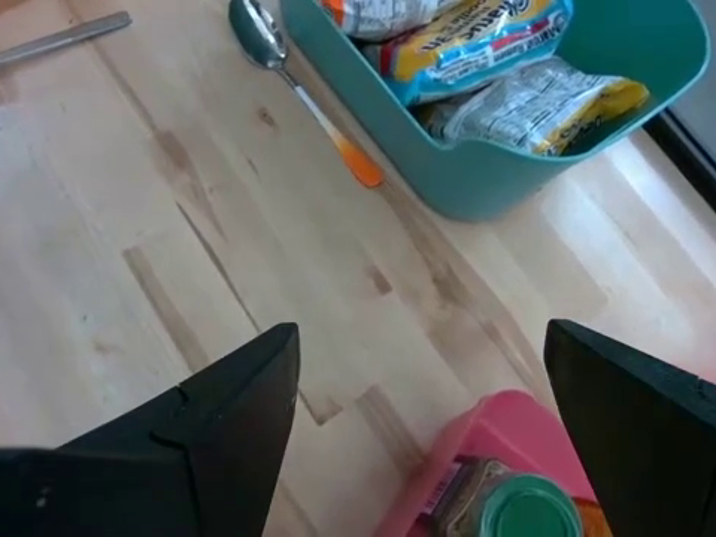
> What's the vertical misalignment between the gripper heading and the spoon at <263, 58>, seen in the wrist cam?
Up by 7.3 cm.
> What's the vertical misalignment between the gripper heading and the green-lidded jar at <491, 501>, seen in the wrist cam?
Down by 9.5 cm.
> What's the forward offset of the green-lidded jar at <491, 501> from the fingertips along the tool axis?
4.7 cm.
